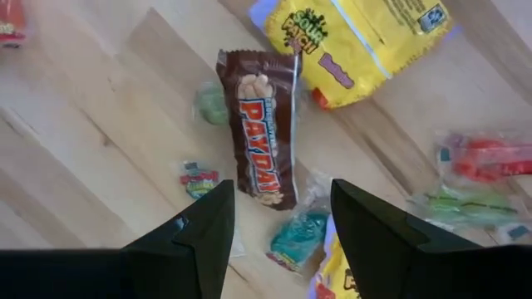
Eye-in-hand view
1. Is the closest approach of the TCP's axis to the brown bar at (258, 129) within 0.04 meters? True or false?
True.
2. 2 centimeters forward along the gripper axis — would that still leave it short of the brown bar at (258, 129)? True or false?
True.
